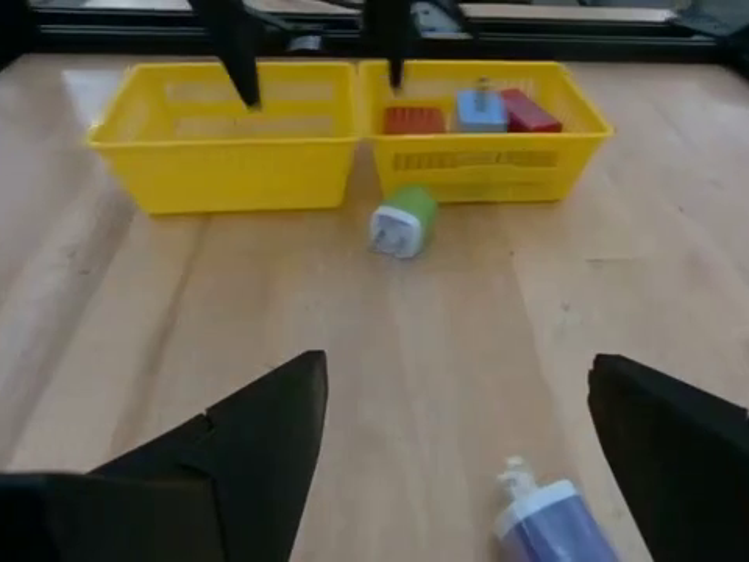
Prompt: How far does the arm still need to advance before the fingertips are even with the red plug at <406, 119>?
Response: 28.9 centimetres

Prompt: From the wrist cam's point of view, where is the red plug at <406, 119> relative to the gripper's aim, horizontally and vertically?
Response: left: 1.2 centimetres, then up: 3.8 centimetres

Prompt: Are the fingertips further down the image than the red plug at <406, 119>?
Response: yes

